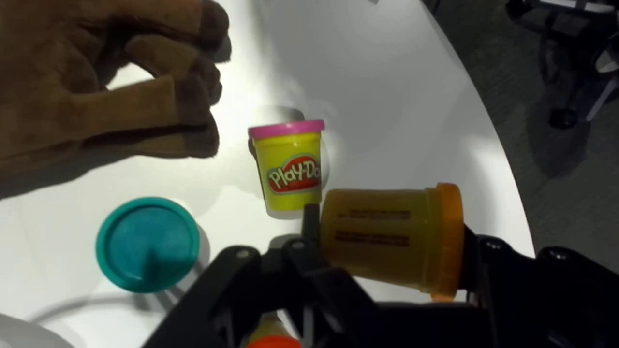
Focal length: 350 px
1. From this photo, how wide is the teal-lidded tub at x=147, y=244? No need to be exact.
5 centimeters
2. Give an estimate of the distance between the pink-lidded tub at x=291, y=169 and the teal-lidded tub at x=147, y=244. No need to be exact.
9 centimeters
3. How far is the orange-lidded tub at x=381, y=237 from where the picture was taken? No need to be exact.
14 centimeters
